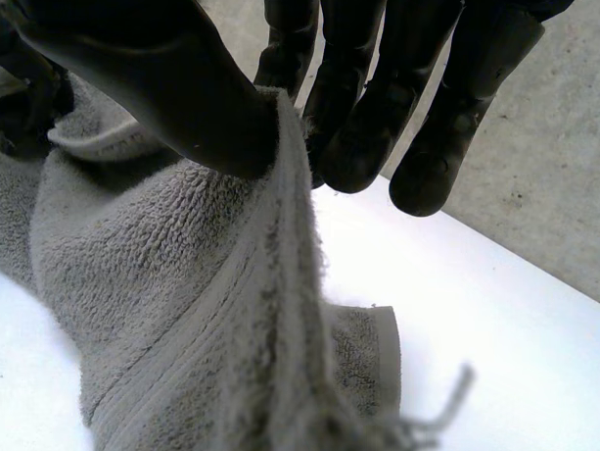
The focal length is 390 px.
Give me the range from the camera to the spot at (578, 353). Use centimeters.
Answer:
40.8
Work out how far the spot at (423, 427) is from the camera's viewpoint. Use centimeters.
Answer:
27.3
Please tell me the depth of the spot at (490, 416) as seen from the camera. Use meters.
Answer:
0.299
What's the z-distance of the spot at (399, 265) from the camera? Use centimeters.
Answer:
45.3
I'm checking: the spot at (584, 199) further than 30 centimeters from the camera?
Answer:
Yes
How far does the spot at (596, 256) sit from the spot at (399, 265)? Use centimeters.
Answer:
29.2
